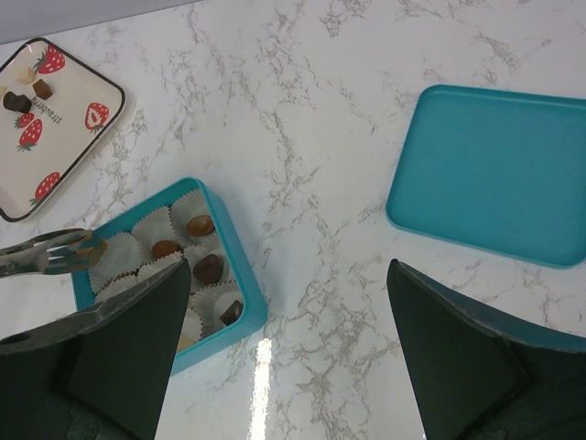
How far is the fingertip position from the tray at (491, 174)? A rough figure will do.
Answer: 0.32 m.
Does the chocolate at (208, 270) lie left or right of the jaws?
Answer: Left.
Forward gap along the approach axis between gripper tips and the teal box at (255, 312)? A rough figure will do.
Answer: 0.08 m.
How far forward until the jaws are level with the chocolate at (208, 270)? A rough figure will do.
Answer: 0.14 m.
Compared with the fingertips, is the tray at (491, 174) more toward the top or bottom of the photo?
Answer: Top.
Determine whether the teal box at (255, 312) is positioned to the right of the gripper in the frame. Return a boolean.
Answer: False
